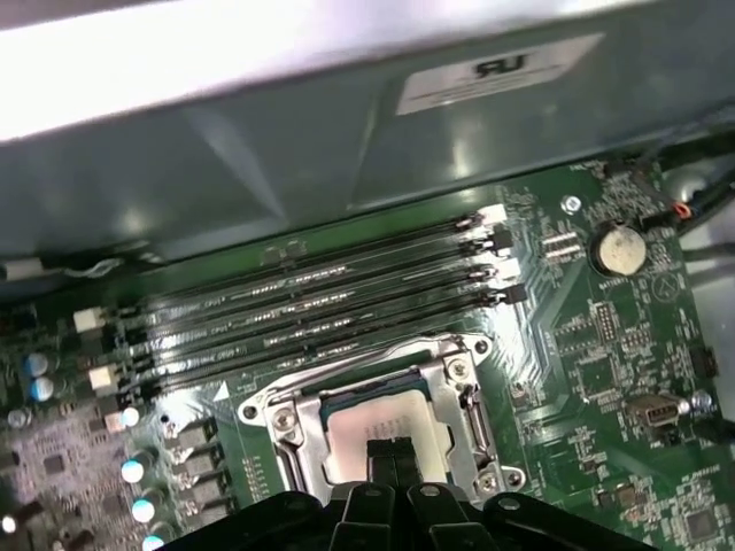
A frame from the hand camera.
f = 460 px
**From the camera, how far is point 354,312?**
177 mm

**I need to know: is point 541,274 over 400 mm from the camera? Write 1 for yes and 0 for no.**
0

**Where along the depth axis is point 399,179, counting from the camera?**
139 mm

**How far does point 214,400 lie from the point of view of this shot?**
174 mm

